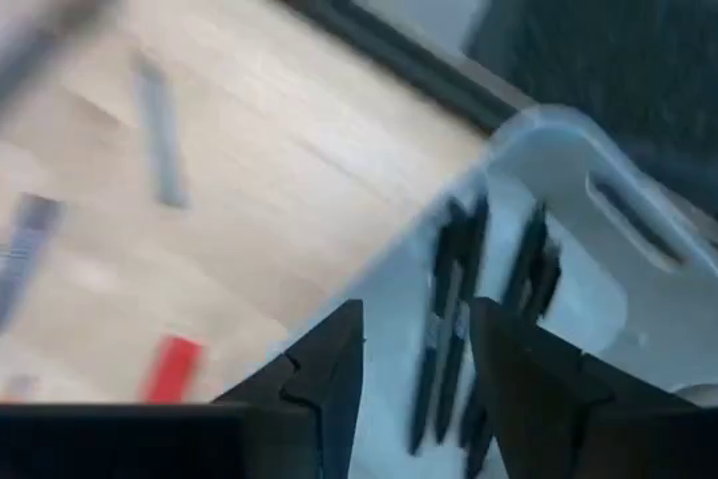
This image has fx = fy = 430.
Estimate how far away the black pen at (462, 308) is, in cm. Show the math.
True size: about 14.1 cm
Opposite edges: (440, 441), (481, 198)
Apparent size = sqrt((481 - 440)^2 + (441 - 198)^2) = 246 px
Distance = focal length * true size / apparent size = 430 * 14.1 / 246 = 24.6 cm
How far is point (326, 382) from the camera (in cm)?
6.4
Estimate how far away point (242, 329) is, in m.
0.254
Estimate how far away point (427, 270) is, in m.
0.251
